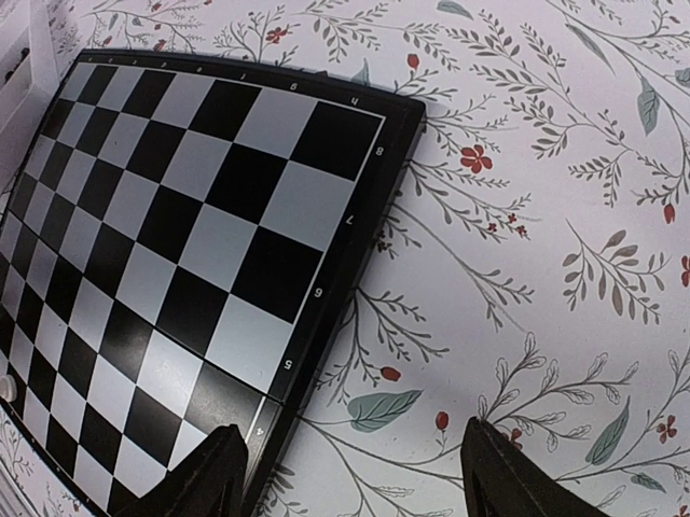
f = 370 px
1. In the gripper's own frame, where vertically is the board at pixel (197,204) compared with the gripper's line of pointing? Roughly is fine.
up 41 mm
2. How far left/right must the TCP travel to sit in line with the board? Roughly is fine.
left 70 mm
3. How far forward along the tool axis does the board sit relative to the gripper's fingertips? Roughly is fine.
around 94 mm
